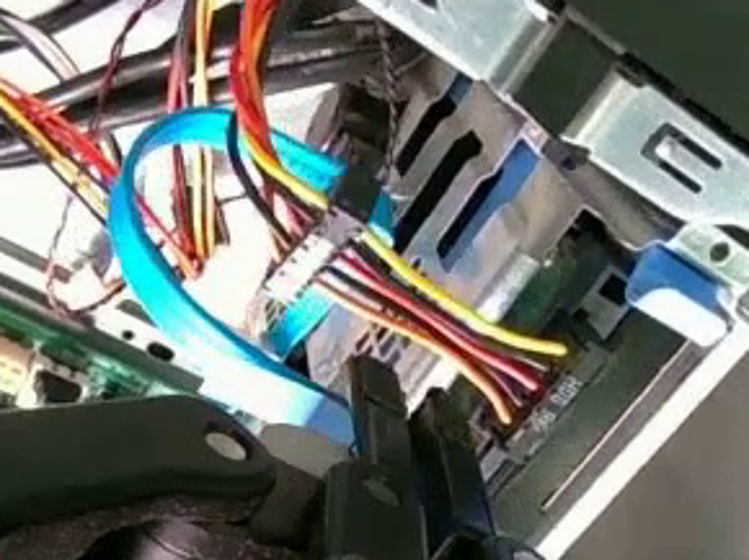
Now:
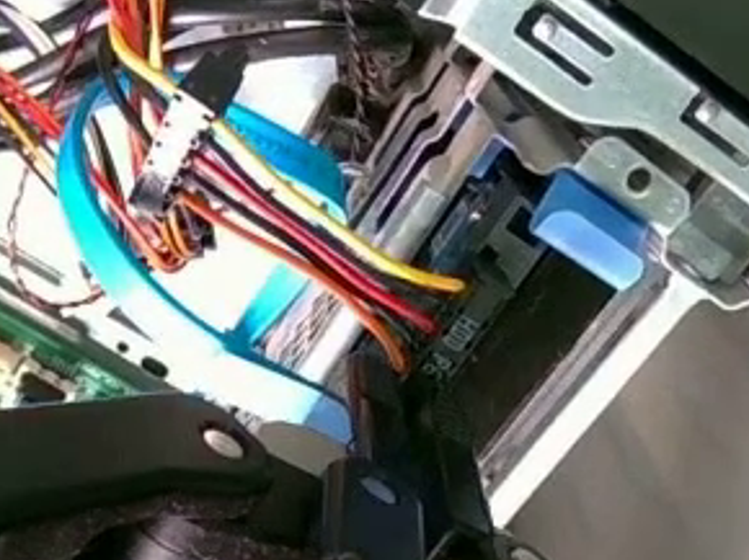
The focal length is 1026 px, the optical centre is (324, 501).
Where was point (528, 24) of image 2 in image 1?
[652, 145]
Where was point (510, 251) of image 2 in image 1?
[600, 311]
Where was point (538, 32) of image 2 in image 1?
[660, 151]
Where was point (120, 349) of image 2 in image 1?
[126, 337]
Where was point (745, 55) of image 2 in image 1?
out of view
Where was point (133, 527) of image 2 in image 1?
on the gripper
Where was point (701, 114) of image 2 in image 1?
out of view
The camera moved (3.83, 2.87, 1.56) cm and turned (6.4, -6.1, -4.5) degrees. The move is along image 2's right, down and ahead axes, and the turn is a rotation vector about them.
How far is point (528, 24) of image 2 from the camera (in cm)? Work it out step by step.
Same point in image 1: (652, 145)
Lens distortion: small
Corrected for the turn = (652, 145) rotated by (-6.4, 6.1, 4.5) degrees = (788, 288)
Parallax in y = 288 - 24 = 264 px
Pixels from centre = 288 - 501 = -213 px
Depth = (focal length * move down - pixels from centre * move ahead) / parallax = (1026 * 2.87 - (-213) * 1.56) / 264 = (2944.62 - (-332.28)) / 264 = 3276.9 / 264 = 12.4 cm
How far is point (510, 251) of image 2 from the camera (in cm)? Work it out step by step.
Same point in image 1: (600, 311)
Lens distortion: small
Corrected for the turn = (600, 311) rotated by (-6.4, 6.1, 4.5) degrees = (727, 450)
Parallax in x = 727 - 510 = 217 px
Pixels from centre = 727 - 324 = 403 px
Depth = (focal length * move right - pixels from centre * move ahead) / parallax = (1026 * 3.83 - 403 * 1.56) / 217 = (3929.58 - 628.68) / 217 = 3300.9 / 217 = 15.2 cm
